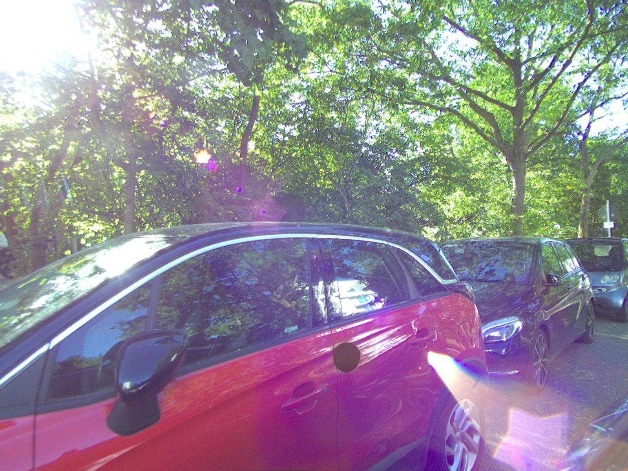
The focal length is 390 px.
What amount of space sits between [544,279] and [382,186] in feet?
13.3

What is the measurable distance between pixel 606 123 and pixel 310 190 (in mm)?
27141

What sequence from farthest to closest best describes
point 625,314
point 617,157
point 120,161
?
point 617,157
point 625,314
point 120,161

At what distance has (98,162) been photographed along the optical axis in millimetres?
8658

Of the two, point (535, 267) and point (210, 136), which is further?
point (210, 136)

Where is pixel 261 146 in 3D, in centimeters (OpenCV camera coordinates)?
(-143, -231, 1044)

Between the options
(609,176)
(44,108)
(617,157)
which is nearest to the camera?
(44,108)

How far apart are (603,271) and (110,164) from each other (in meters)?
9.84

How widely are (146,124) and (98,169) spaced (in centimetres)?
450

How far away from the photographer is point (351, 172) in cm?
1029

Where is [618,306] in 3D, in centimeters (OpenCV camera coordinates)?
(548, 124, 743)

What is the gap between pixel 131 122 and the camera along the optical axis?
177 inches

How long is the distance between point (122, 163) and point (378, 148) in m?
6.60

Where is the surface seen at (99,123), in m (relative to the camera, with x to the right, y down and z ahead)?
(-2.86, -1.45, 5.01)

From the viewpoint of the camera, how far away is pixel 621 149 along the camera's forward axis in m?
26.0

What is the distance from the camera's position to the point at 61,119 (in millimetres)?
4411

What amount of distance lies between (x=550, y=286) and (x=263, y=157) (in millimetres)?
7115

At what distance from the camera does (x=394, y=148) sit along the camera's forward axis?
10.5 m

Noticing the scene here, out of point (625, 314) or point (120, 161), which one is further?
point (625, 314)

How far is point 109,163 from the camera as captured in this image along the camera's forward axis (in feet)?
25.5

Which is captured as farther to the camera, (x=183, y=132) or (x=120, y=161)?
(x=120, y=161)

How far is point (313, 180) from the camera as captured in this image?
39.1ft

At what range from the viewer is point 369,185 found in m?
7.99
